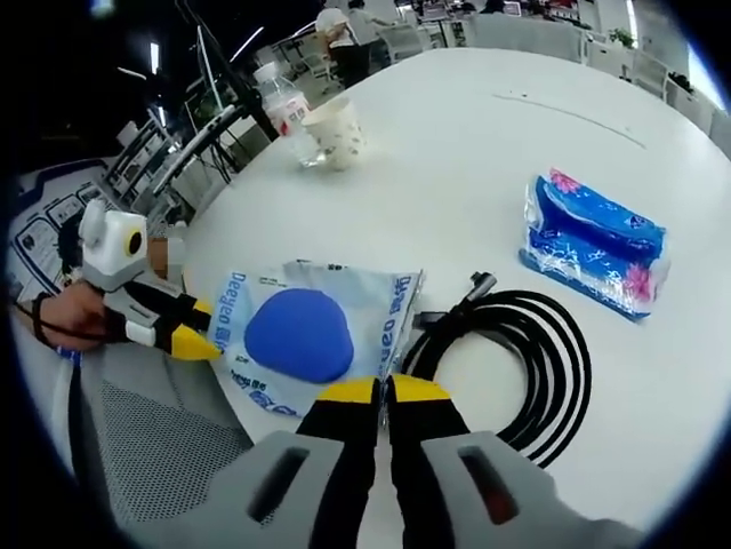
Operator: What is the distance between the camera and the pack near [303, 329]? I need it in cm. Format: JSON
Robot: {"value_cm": 17.8}
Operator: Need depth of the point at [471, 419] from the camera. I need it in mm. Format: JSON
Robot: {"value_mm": 117}
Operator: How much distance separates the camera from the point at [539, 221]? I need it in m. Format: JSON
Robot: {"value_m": 0.150}
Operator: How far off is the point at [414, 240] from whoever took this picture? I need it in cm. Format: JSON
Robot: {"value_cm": 20.1}
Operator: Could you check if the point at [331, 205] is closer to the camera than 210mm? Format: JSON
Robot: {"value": false}
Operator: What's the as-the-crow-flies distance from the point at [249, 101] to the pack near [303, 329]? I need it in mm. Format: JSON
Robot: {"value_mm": 646}
